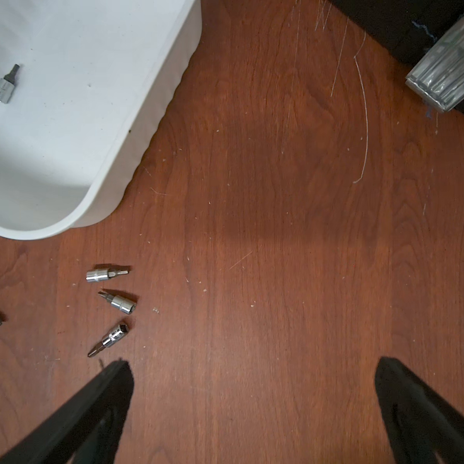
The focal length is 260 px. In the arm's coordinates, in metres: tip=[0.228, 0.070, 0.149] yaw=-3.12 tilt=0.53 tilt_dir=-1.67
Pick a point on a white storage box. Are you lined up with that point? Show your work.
White storage box: at (29, 165)
Spot straight below the gripper: (248, 299)
Error right in the picture ≈ -0.192 m
Error up in the picture ≈ 0.109 m
Picture right, in the arm's axes = (cos(yaw), sin(yaw)) = (cos(-3.12), sin(-3.12)) = (-1.000, -0.022)
Picture up, in the arm's axes = (-sin(yaw), cos(yaw)) = (0.022, -1.000)
Move = error right · picture right + error up · picture up = -0.192 · (-1.000, -0.022) + 0.109 · (0.022, -1.000) = (0.194, -0.105) m
New position = tip + move = (0.228, 0.070) + (0.194, -0.105) = (0.422, -0.035) m
Length of the move = √(0.194² + (-0.105)²) = 0.221 m
Lined up (within 0.02 m)? 0.221 ≥ 0.02, so no
